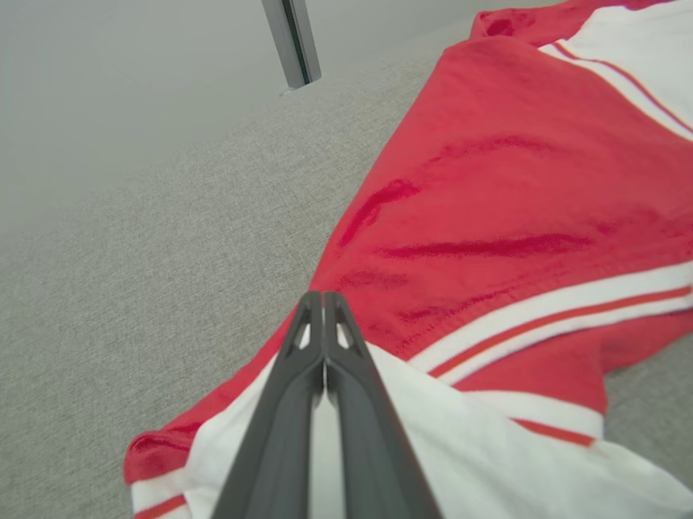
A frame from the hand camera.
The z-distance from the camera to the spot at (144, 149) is 59.0 centimeters.
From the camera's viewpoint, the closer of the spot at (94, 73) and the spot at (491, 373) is the spot at (491, 373).
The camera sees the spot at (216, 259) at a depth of 19.4 centimeters.
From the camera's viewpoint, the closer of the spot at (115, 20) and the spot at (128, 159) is the spot at (115, 20).
